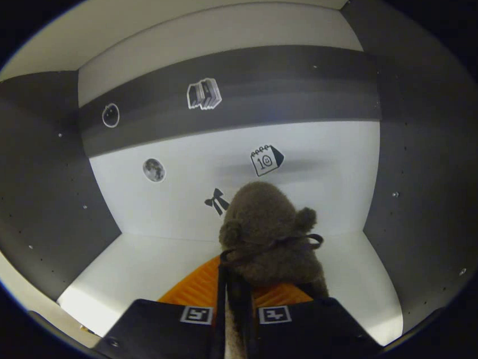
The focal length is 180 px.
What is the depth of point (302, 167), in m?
0.22
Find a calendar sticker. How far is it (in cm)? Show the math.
Pixel: (266, 159)
Edge pixels: (253, 165), (280, 152)
Size in pixels = √((280 − 253)² + (165 − 152)²) = 30 px
True size ≈ 4.0 cm
Depth = focal length × true size / size in pixels = 180 × 4.0 / 30 = 24.0 cm
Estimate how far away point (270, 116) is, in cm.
20.1
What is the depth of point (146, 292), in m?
0.19
